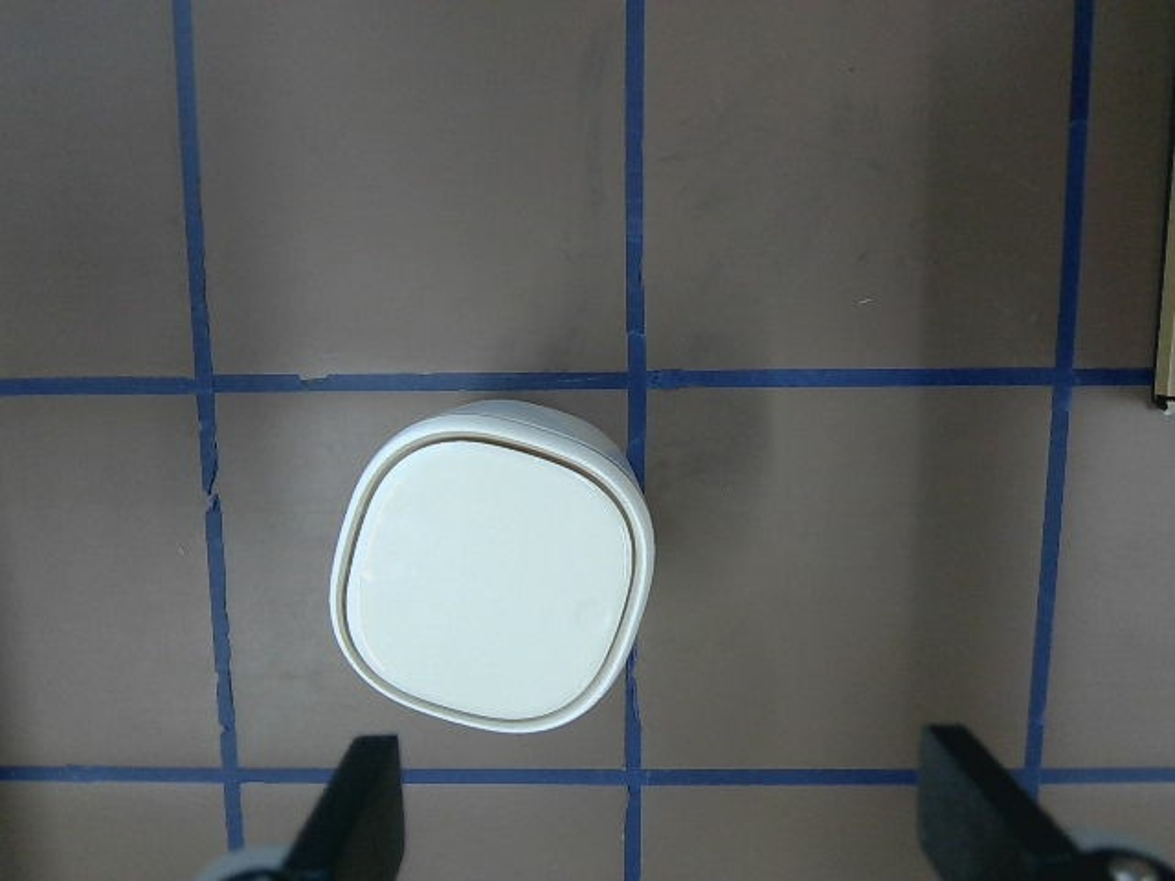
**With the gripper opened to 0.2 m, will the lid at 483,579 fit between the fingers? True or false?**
True

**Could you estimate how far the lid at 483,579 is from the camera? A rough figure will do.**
0.35 m

